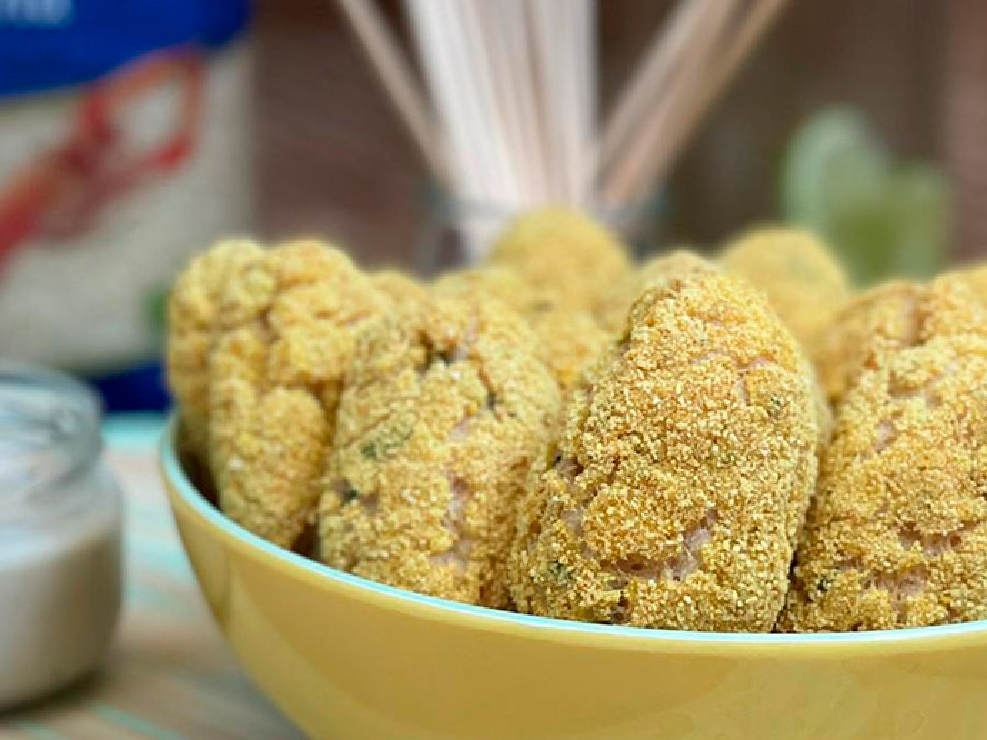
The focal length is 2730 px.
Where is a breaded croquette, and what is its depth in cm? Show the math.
Position in the image: (676, 470)
Edges: (606, 622), (757, 292)
Span in pixels = √((757 - 606)² + (622 - 292)²) = 363 px
Real span ≈ 6.5 cm
Depth = focal length · real span / span in pixels = 2730 · 6.5 / 363 = 48.9 cm
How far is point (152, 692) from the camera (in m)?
0.594
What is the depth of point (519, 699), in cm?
48.8
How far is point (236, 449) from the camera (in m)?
0.532
